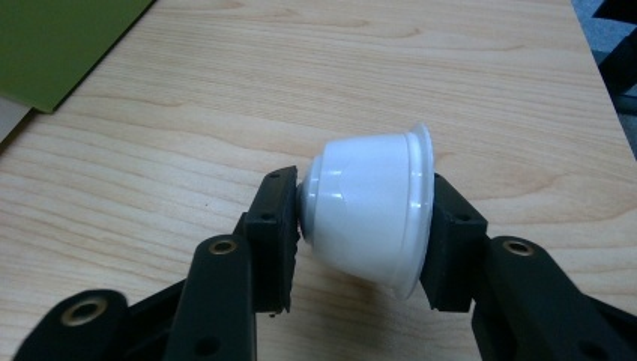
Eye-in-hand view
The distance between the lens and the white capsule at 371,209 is 0.081 meters.
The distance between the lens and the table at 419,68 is 0.186 meters.
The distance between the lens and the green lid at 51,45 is 0.149 meters.
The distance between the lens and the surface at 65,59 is 0.157 meters.
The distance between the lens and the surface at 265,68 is 0.181 meters.
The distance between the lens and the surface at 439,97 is 0.175 meters.
